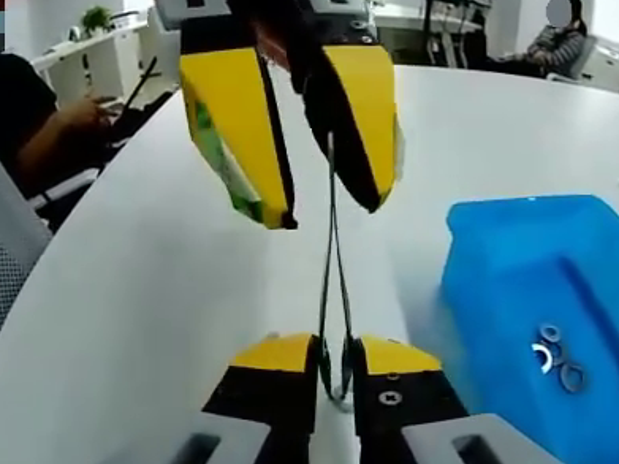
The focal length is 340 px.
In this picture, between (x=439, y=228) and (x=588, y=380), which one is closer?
(x=588, y=380)

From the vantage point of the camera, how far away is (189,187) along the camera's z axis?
0.900 ft

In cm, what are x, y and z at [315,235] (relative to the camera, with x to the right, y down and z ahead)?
(0.4, 0.2, 22.7)

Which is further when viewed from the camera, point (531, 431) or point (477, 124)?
point (477, 124)

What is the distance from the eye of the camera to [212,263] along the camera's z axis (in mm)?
208

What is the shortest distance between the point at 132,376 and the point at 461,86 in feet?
1.945

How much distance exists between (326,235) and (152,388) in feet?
0.481

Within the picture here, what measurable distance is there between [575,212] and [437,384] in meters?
0.165

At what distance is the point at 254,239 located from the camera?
0.734ft

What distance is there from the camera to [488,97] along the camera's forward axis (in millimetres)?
448

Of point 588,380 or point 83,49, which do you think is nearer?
point 588,380

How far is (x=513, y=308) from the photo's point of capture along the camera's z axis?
16.4cm

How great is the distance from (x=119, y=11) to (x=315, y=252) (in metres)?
4.986

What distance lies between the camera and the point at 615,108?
18.48 inches

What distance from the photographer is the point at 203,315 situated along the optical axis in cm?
17.8

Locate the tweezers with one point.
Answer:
(333,276)

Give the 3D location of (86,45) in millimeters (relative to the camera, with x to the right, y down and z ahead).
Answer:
(-2050, -1542, 2133)

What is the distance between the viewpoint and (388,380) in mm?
83
